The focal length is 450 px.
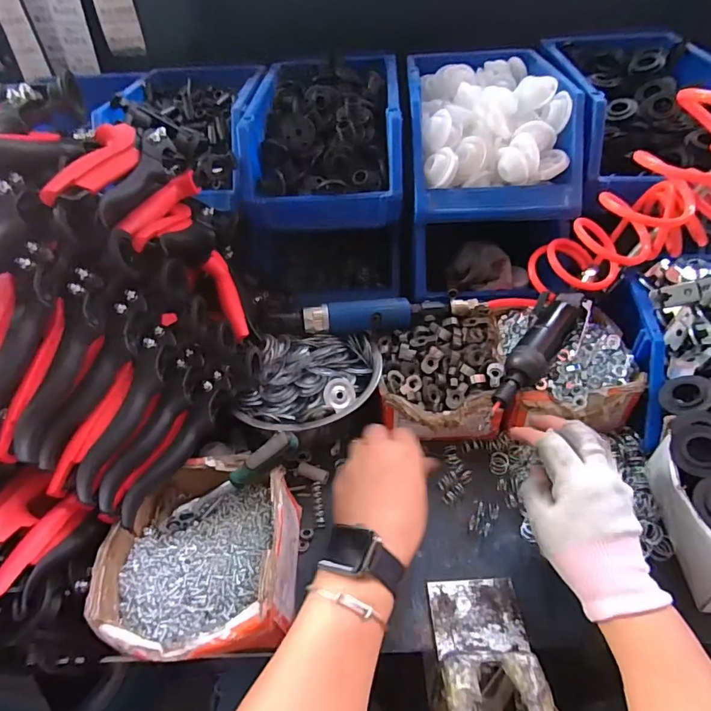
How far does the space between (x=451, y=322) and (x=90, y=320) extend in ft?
1.235

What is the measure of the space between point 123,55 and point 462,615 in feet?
3.321

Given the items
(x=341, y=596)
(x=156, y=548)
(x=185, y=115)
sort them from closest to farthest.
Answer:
(x=341, y=596) < (x=156, y=548) < (x=185, y=115)

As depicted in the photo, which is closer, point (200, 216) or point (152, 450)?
point (152, 450)

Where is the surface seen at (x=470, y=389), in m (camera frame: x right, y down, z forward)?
(0.125, 0.037, 0.492)

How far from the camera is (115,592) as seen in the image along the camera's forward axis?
372 mm

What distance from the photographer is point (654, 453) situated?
45.2 centimetres

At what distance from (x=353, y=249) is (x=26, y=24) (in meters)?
0.675

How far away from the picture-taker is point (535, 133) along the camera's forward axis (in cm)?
54.8

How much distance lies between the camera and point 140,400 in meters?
0.404

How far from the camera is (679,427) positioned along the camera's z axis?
41.0 centimetres

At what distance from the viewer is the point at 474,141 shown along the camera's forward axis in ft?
1.814

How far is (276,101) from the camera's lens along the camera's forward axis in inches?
25.53

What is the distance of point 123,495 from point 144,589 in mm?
78

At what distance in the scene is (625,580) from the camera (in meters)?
0.317

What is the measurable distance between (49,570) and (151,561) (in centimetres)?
7.9

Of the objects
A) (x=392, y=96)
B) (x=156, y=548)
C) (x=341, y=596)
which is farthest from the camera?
(x=392, y=96)

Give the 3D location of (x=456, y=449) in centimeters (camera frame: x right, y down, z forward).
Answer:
(11.4, 10.5, 51.1)

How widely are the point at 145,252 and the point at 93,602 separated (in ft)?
0.961

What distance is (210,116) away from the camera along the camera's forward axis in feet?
2.160

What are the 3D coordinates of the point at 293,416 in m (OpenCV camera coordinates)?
(-0.063, 0.062, 0.463)

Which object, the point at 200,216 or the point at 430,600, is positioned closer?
the point at 430,600

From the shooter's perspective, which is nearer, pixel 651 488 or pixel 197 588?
pixel 197 588
